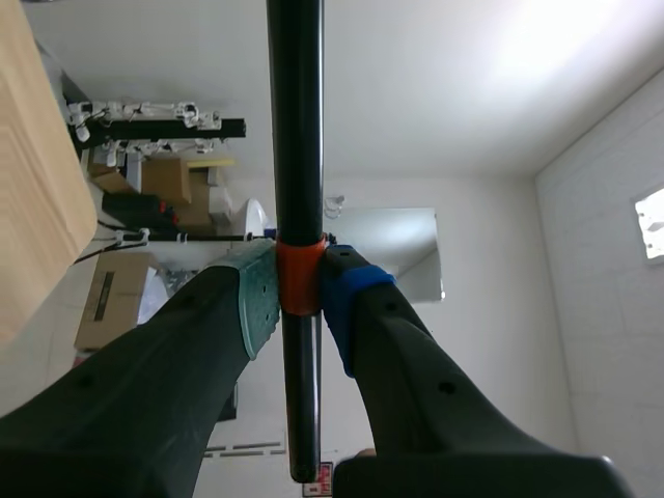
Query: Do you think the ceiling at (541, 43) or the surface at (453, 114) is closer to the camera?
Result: ceiling at (541, 43)
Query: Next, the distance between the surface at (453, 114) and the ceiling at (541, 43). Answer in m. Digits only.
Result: 0.55
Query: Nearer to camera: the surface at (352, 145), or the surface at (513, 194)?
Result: surface at (352, 145)
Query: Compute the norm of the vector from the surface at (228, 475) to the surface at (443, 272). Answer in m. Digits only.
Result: 1.81
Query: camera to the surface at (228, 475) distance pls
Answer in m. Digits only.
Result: 2.31
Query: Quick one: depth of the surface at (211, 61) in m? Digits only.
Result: 1.65
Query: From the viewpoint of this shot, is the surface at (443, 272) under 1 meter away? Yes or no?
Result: No.
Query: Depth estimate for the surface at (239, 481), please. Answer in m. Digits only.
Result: 2.31
